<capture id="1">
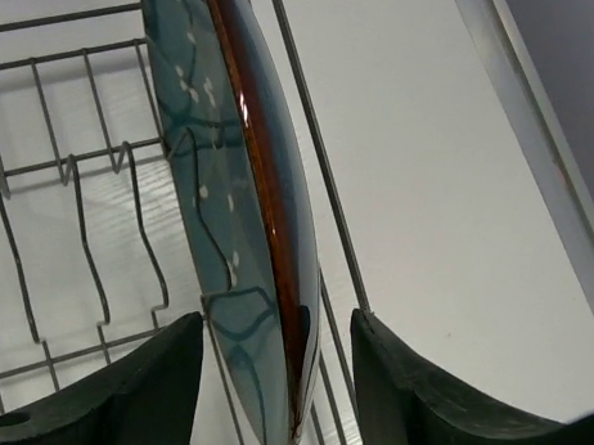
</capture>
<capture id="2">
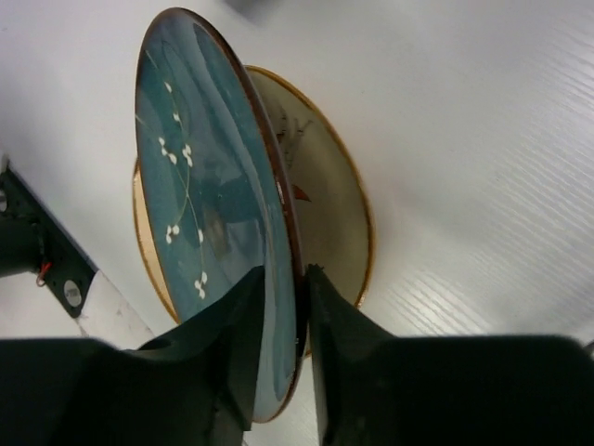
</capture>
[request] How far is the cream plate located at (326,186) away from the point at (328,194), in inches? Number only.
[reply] 0.2
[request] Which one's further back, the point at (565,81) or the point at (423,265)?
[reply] point at (423,265)
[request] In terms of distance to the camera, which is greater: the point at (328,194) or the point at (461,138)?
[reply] point at (328,194)
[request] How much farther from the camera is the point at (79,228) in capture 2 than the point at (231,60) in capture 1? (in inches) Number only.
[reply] 11.1
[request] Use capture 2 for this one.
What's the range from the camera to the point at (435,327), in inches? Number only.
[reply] 8.1
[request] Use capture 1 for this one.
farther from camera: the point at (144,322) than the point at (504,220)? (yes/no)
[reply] No
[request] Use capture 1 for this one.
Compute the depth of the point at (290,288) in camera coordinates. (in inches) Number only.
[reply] 4.0
